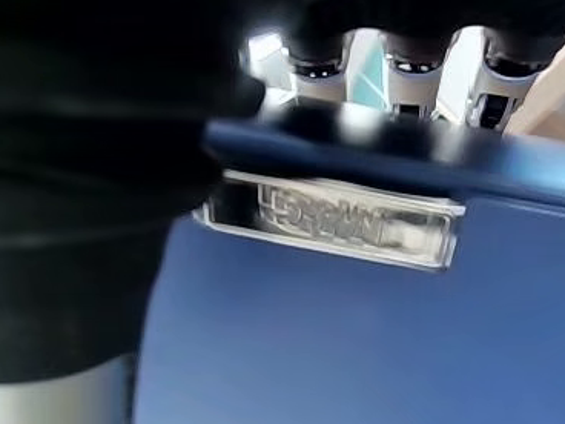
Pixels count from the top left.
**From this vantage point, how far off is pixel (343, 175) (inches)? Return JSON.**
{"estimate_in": 4}

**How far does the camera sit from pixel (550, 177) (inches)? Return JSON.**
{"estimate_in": 3}

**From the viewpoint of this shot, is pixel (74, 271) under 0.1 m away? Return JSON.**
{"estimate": true}

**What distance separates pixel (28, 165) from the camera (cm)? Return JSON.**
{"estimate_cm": 5}

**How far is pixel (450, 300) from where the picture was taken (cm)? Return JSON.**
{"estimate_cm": 10}

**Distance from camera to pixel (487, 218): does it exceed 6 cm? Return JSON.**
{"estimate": true}

